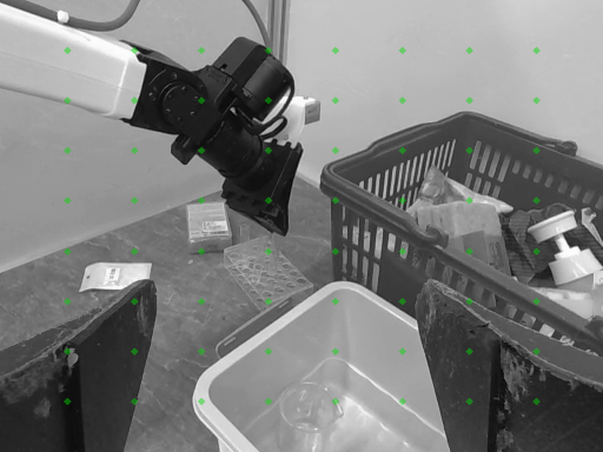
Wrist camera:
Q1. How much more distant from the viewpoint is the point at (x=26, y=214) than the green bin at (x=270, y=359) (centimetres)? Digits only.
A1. 29.6

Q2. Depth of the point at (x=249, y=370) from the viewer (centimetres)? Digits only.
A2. 41.6

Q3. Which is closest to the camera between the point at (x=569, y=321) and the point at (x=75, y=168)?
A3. point at (x=569, y=321)

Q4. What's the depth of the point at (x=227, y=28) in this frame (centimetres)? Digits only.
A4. 83.0

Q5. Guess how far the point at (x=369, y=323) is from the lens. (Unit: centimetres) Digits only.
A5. 48.4

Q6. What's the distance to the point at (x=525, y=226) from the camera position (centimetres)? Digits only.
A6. 53.6

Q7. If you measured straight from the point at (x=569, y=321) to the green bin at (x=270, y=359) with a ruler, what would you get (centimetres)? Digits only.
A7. 25.3

